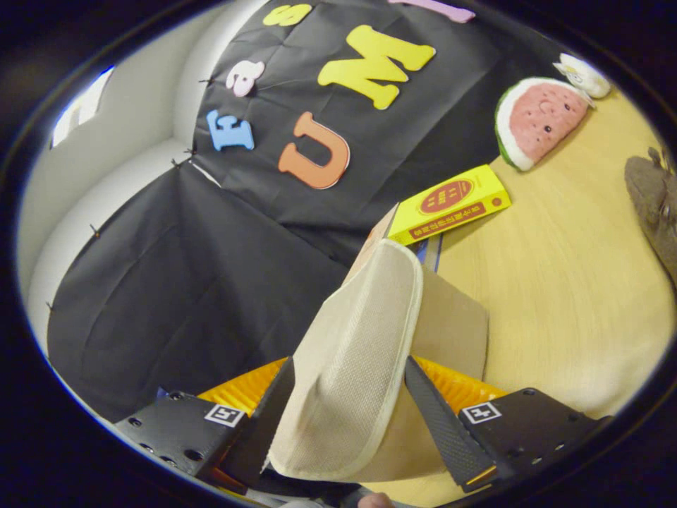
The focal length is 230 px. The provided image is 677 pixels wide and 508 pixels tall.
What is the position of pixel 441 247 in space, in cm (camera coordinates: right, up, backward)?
(23.4, 1.8, -48.3)

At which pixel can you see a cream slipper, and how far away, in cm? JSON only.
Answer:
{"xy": [357, 353], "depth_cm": 12.5}

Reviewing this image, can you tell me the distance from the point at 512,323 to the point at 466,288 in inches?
5.46

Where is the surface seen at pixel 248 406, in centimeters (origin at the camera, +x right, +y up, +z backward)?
(-4.4, -7.9, -7.5)

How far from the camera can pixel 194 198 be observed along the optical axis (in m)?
1.00

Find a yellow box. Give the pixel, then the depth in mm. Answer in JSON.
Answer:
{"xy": [452, 203], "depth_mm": 402}

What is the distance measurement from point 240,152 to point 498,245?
1122mm

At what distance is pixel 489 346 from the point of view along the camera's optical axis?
0.728 ft

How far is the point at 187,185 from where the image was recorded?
1012 millimetres

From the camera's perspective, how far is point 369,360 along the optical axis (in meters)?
0.12

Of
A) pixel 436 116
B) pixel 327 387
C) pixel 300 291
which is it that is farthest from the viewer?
pixel 300 291

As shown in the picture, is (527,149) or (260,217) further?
(260,217)

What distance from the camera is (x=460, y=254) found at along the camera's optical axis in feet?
1.38

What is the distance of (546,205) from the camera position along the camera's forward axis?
0.782 ft

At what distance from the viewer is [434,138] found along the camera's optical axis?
593 millimetres

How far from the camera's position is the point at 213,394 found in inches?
3.07

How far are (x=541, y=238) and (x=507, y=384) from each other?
0.23m

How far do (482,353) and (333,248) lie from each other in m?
0.94

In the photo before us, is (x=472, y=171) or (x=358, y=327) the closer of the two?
(x=358, y=327)

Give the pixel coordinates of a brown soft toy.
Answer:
(663, 212)

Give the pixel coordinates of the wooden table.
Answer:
(568,282)

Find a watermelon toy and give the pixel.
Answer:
(539, 121)

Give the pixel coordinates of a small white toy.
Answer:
(584, 76)
